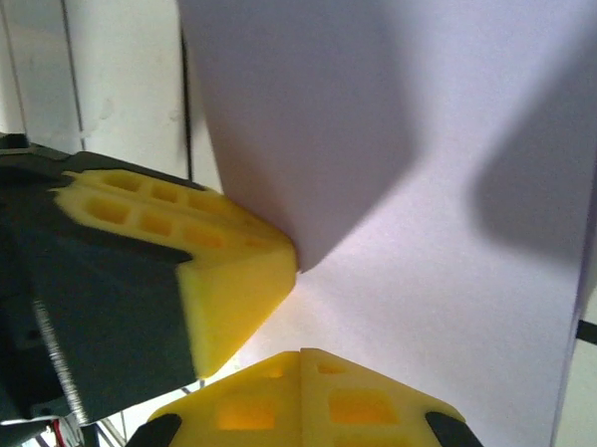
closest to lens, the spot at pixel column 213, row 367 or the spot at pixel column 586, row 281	The spot at pixel column 586, row 281.
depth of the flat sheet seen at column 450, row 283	88 millimetres.
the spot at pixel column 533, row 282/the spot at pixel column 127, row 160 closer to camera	The spot at pixel column 533, row 282.
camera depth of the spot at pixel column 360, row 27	88 millimetres.
